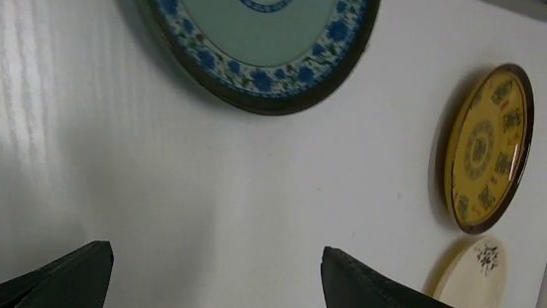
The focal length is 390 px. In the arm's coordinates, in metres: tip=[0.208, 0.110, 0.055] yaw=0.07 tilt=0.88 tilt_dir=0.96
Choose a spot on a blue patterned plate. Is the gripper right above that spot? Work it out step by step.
Blue patterned plate: pixel (270, 39)
Where the gripper would land: (154, 225)
Offset right in the picture ≈ 0.063 m
Offset up in the picture ≈ 0.090 m
Picture right, in the arm's axes = (cos(yaw), sin(yaw)) = (cos(0.07), sin(0.07)) = (0.998, 0.070)
Picture up, in the arm's axes = (-sin(yaw), cos(yaw)) = (-0.070, 0.998)
Move = offset right × picture right + offset up × picture up = 0.063 × (0.998, 0.070) + 0.090 × (-0.070, 0.998) = (0.057, 0.094) m
Goal = tip + move = (0.208, 0.110) + (0.057, 0.094) = (0.265, 0.204) m
Length of the move = √(0.057² + 0.094²) = 0.110 m
Lined up (within 0.02 m)? 0.110 ≥ 0.02, so no
